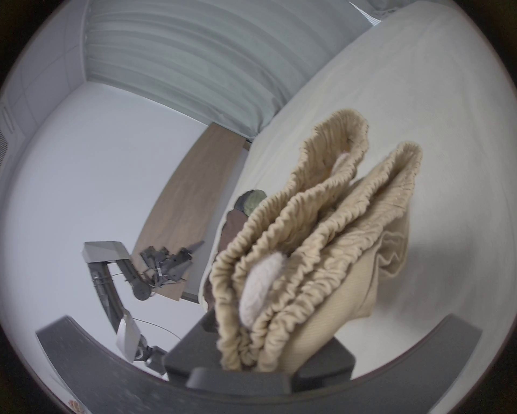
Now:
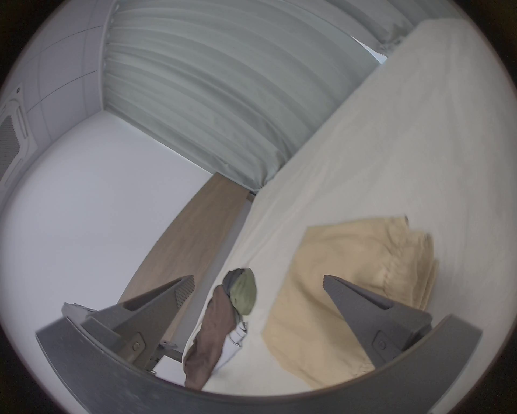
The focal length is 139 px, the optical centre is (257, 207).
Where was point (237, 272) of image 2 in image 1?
[248, 193]
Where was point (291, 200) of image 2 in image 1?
[290, 131]
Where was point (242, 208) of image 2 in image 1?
[240, 154]
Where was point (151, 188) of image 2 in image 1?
[149, 142]
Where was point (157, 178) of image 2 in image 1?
[154, 133]
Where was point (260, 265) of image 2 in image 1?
[267, 183]
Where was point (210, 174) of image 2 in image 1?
[205, 125]
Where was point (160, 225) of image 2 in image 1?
[163, 175]
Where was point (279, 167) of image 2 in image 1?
[274, 113]
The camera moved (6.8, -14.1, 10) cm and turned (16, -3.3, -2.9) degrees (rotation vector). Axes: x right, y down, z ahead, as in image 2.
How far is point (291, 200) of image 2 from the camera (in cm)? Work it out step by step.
In image 1: (290, 131)
Lens distortion: too large to triangulate
Depth by eye ~ 54.9 cm
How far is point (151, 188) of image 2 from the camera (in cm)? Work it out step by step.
In image 1: (149, 142)
Lens distortion: too large to triangulate
Depth by eye ~ 101.4 cm
